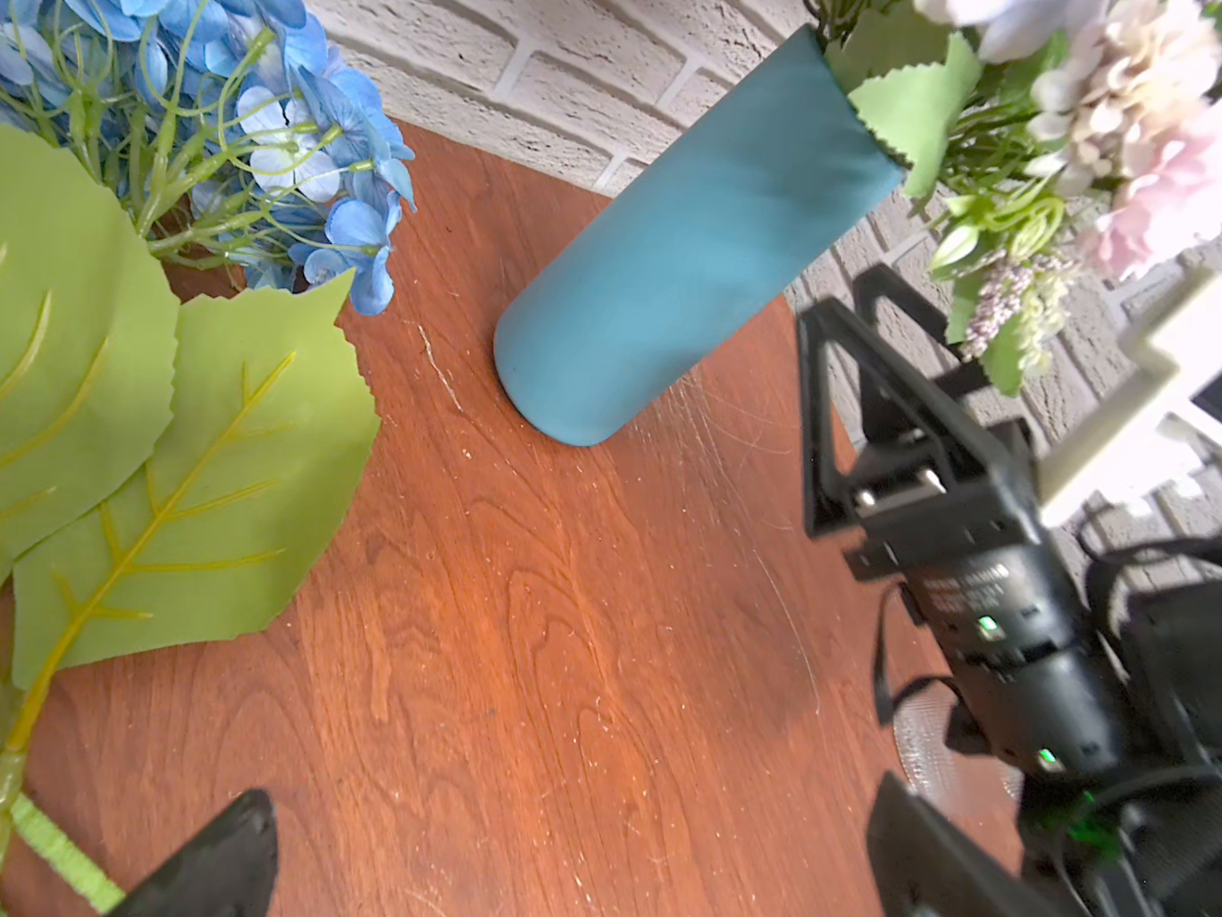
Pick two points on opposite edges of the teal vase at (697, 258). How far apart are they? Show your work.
Physical size ≈ 8.3 cm
Edge pixels: (630, 183), (750, 317)
Size in the image = √((750 - 630)² + (317 - 183)²) = 180 px
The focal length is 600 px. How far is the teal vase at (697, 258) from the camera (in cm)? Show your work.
Distance = focal length · physical size / size in the image = 600 · 8.3 / 180 = 27.7 cm
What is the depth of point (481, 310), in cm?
38.0
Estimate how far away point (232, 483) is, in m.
0.190
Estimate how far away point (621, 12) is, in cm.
42.9
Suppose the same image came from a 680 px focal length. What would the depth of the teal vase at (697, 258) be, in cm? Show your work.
Distance = focal length · physical size / size in the image = 680 · 8.3 / 180 = 31.4 cm
